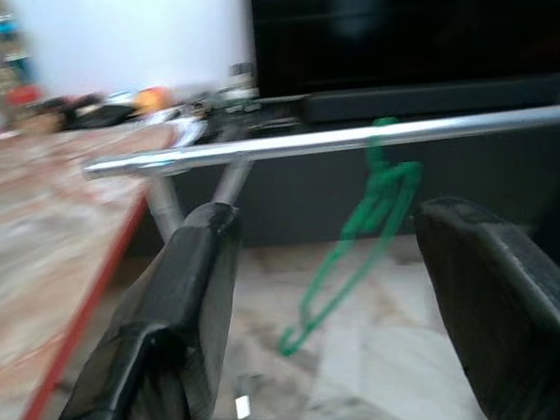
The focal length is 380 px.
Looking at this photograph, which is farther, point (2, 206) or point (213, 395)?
point (2, 206)

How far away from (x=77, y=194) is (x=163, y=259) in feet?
1.643

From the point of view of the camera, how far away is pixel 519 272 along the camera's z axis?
64 millimetres

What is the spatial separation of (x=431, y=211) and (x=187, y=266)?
0.202 feet

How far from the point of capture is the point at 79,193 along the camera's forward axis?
504 mm

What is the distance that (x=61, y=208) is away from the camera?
0.471m

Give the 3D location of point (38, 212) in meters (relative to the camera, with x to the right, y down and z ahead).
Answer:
(-0.301, 0.003, 0.465)

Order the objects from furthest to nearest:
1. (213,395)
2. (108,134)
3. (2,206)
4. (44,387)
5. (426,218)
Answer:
(108,134) > (2,206) > (44,387) > (426,218) > (213,395)

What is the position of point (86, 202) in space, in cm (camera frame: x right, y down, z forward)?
(-24.7, -0.9, 47.9)

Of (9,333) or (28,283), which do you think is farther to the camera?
(28,283)

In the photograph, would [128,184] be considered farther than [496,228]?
Yes

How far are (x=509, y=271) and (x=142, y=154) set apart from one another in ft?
1.154

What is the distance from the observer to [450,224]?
0.271 ft

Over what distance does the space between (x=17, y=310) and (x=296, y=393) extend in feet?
2.824

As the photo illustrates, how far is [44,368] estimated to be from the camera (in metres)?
0.268

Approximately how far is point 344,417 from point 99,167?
35.21 inches

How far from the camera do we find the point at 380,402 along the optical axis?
989 mm

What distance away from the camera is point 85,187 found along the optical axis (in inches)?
20.35

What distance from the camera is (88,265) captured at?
0.367 m

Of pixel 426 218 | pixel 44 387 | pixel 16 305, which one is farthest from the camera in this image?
pixel 16 305

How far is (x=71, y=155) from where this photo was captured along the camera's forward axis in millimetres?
647

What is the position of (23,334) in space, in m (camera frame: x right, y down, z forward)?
(-0.203, 0.099, 0.296)
